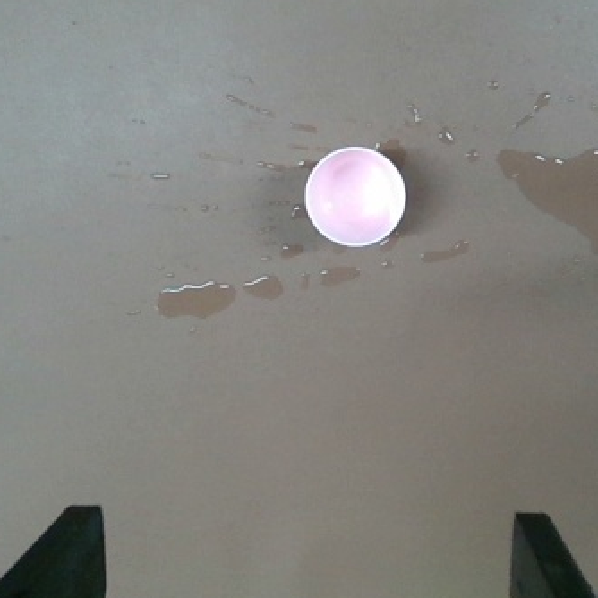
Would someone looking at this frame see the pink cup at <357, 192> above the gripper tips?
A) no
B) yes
B)
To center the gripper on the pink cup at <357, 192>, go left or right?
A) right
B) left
A)
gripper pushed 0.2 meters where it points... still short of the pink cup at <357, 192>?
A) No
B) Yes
B)
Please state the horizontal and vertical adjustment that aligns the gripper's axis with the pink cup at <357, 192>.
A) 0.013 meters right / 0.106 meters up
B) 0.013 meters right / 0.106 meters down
A)
